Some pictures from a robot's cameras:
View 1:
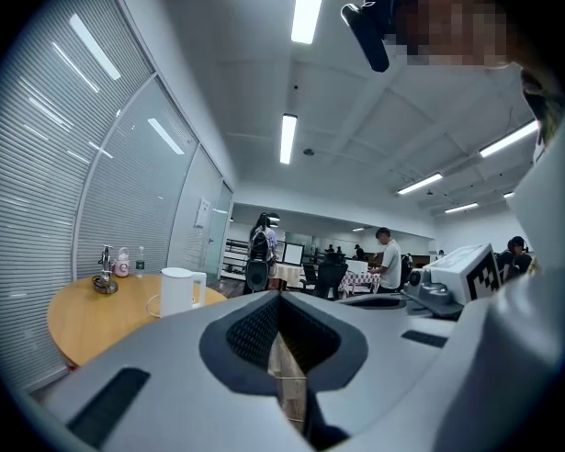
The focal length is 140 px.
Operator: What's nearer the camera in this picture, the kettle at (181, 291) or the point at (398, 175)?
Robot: The kettle at (181, 291).
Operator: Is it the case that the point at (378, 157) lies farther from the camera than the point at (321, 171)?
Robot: No.
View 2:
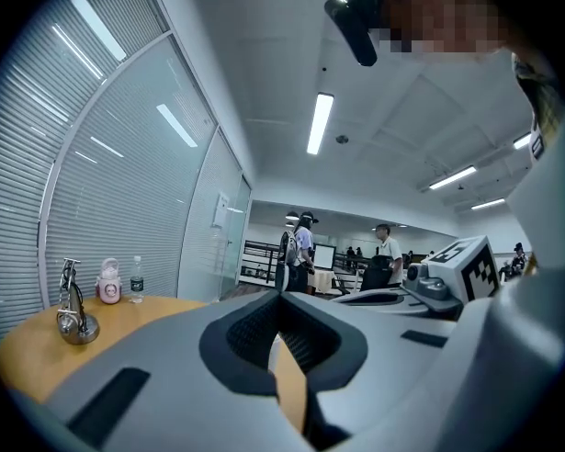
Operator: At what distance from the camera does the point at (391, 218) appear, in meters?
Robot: 3.38 meters.
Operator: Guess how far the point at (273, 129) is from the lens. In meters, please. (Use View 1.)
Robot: 2.73 meters.
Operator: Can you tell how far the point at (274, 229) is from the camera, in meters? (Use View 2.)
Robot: 4.73 meters.
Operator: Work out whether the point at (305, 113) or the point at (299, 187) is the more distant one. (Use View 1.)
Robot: The point at (299, 187).
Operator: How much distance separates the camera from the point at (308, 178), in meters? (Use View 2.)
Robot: 3.50 meters.
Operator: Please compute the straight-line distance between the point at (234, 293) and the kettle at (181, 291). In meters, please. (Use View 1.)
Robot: 2.49 meters.
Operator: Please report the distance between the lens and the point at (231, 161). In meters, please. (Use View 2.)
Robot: 1.92 meters.
